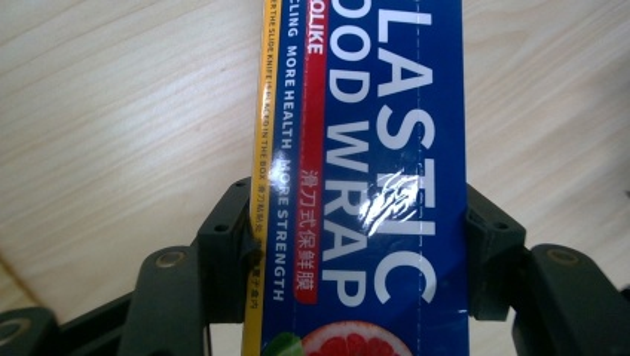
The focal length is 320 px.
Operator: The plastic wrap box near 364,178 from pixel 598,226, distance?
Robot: 0.290 metres
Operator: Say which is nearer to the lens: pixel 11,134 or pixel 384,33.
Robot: pixel 384,33
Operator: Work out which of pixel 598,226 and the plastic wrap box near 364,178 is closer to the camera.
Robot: the plastic wrap box near 364,178
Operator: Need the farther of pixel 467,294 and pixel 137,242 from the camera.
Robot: pixel 137,242
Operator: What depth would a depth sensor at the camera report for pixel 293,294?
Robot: 0.079 metres
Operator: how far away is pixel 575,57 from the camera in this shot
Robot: 0.232 metres
